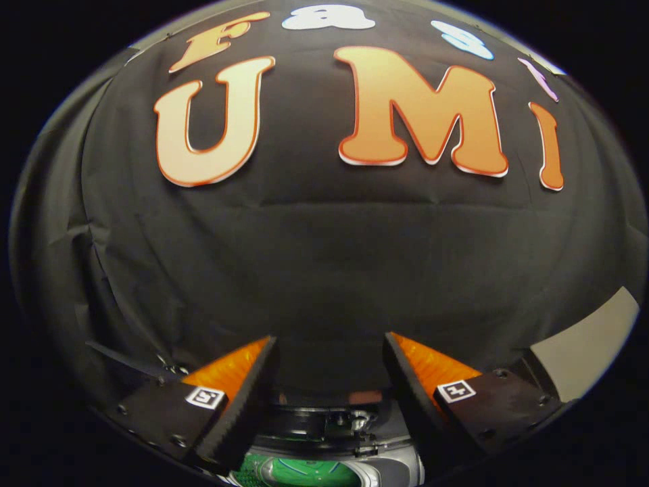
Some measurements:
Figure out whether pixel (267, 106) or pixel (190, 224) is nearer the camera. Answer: pixel (267, 106)
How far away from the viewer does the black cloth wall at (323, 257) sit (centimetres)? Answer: 42.1
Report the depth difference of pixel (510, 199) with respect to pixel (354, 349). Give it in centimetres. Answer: -14.2
